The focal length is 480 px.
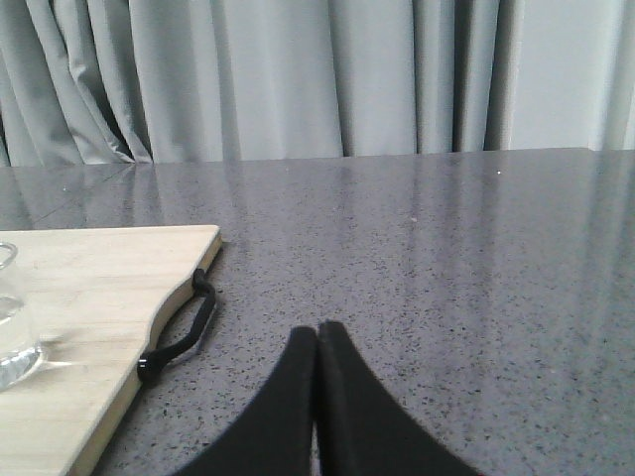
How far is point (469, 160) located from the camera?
0.678 metres

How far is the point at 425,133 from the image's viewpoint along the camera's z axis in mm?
724

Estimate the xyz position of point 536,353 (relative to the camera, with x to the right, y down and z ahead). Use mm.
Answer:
(119, 70, 272)

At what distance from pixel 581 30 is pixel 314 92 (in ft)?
1.209

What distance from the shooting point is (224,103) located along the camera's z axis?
743 millimetres

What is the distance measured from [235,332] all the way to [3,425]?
127 mm

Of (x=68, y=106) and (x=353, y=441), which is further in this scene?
(x=68, y=106)

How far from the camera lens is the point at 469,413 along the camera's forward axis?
232mm

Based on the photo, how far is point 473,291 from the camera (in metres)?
0.339

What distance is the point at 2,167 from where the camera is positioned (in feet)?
2.525

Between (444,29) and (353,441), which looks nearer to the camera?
(353,441)

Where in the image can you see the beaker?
(12, 328)

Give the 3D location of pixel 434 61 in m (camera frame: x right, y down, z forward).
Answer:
(0.157, -0.231, 0.681)

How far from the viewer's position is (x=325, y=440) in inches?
3.37

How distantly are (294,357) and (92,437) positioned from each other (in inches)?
6.20

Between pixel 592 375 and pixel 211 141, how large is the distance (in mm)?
626

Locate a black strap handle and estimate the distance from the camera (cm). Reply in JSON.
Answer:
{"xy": [184, 332], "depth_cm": 30.6}

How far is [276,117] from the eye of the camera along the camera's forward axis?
729mm

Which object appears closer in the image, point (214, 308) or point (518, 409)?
point (518, 409)
